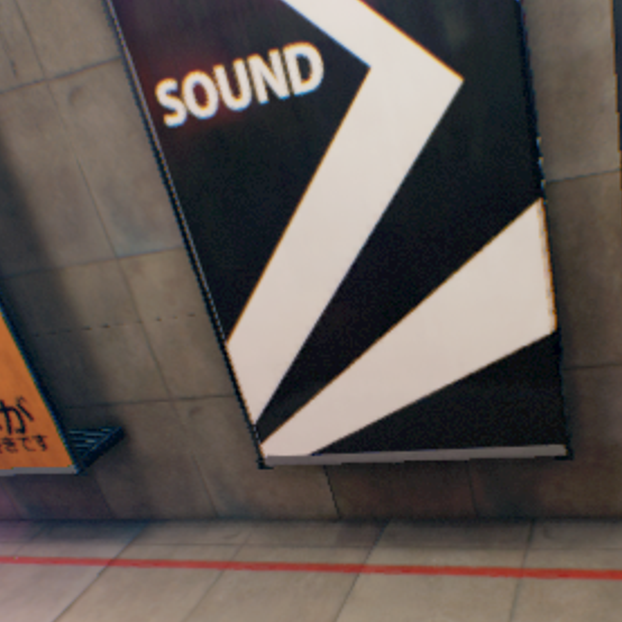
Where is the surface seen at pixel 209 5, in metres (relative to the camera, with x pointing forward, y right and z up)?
(5.15, -0.61, 1.85)

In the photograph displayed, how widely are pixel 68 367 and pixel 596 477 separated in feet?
18.2

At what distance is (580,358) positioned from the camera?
5.77m

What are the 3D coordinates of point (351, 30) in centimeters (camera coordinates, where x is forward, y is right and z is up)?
(484, 28, 164)

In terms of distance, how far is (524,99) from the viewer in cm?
455

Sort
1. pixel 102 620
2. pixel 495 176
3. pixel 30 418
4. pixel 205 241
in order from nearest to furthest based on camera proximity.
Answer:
pixel 495 176
pixel 205 241
pixel 102 620
pixel 30 418

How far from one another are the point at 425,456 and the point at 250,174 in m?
2.49

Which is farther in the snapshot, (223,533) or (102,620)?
(223,533)

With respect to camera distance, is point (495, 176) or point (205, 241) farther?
point (205, 241)

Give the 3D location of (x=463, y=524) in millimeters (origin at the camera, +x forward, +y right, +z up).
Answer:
(6629, 1487, -2082)

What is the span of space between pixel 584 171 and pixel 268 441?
3.29 meters

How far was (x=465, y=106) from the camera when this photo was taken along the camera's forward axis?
4.70m

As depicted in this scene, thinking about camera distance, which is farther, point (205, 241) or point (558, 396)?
point (205, 241)

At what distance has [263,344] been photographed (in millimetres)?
5879

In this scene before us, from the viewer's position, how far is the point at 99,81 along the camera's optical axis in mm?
6666

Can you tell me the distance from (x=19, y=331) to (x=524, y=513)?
4965mm

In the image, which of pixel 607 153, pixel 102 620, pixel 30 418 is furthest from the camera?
pixel 30 418

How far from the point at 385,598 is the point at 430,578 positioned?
45 cm

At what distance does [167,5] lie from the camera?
5.26m

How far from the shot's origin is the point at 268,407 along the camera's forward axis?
19.9 feet

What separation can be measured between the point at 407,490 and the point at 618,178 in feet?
11.1

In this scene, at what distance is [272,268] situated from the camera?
5610 mm

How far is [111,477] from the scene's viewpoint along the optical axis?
27.5 feet
